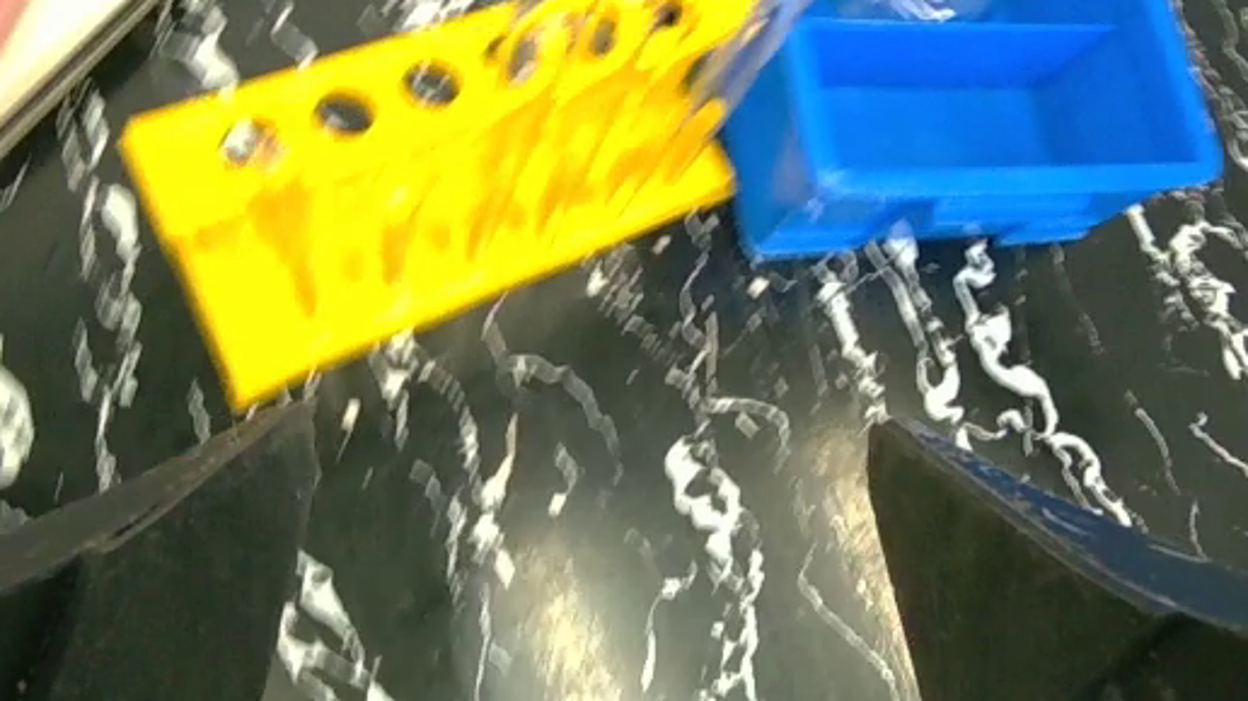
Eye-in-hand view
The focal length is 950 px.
How far back from the lens is the yellow holed tube rack @ column 339, row 204? Tell me briefly.
=> 31.9cm or so.
